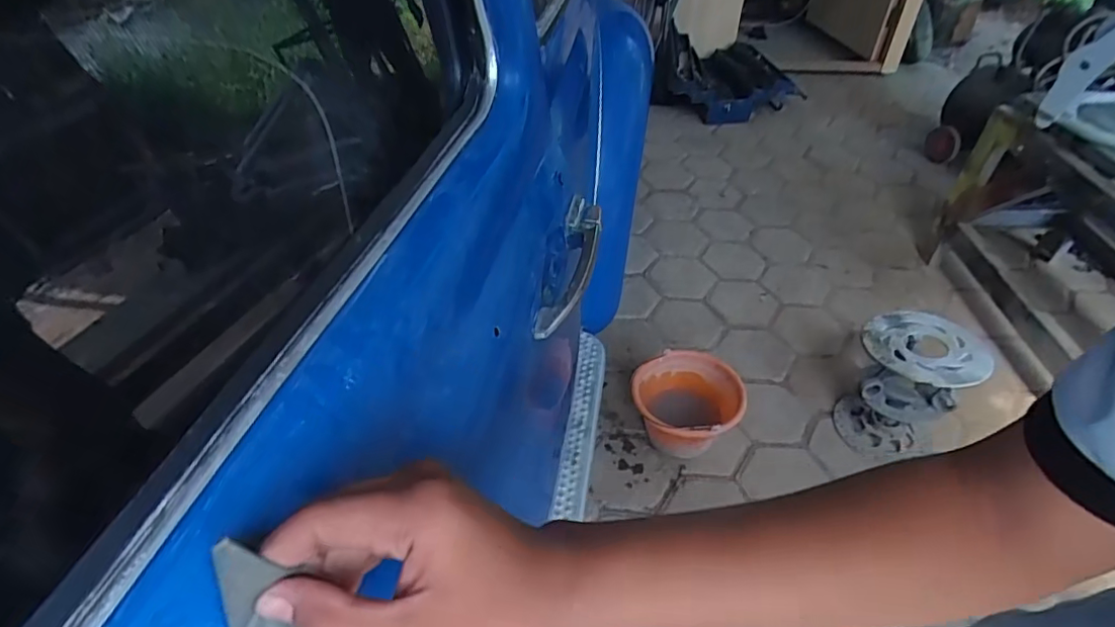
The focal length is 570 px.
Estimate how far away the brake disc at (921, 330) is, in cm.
121.6
